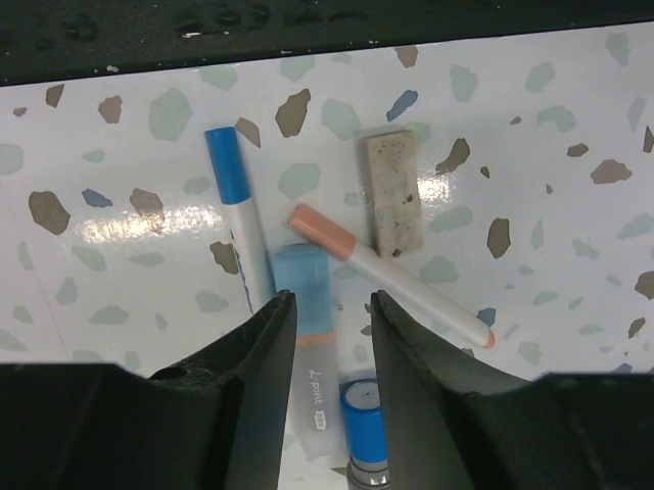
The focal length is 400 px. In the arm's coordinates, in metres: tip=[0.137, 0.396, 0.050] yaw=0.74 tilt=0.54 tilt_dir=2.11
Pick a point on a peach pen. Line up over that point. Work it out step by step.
Peach pen: at (308, 222)
Going straight down, the gripper lands at: (324, 269)
Gap right in the image: about -0.006 m
Gap up in the image: about 0.020 m
Image right, in the arm's axes = (cos(yaw), sin(yaw)) = (cos(0.74), sin(0.74)) = (0.738, 0.674)
Image up, in the arm's axes = (-sin(yaw), cos(yaw)) = (-0.674, 0.738)
Move = gap right * image right + gap up * image up = -0.006 * (0.738, 0.674) + 0.020 * (-0.674, 0.738) = (-0.018, 0.011) m
Goal = tip + move = (0.137, 0.396) + (-0.018, 0.011) = (0.119, 0.407) m
Distance to move = sqrt((-0.018)^2 + 0.011^2) = 0.021 m
Lined up before the move (within 0.02 m)? 0.021 >= 0.02, so no
